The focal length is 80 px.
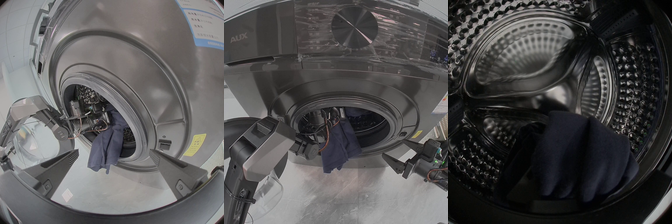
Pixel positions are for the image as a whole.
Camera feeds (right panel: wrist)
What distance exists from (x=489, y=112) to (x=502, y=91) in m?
0.072

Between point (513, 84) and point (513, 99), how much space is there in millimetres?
34

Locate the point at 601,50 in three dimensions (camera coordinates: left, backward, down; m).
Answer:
(-0.130, -0.176, -0.182)

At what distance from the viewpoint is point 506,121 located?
17.4 cm

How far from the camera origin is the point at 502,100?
142 mm

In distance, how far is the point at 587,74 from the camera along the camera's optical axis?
18.4cm

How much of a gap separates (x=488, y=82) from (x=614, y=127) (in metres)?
0.422

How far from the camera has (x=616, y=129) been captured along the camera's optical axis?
0.250 meters

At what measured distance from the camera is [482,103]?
0.128m

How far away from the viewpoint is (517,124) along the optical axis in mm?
185

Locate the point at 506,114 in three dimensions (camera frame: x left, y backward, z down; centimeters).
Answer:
(13.3, -16.1, 0.7)

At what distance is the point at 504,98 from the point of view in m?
0.142

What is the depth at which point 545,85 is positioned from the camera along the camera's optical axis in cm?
15.0

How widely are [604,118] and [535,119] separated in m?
0.256
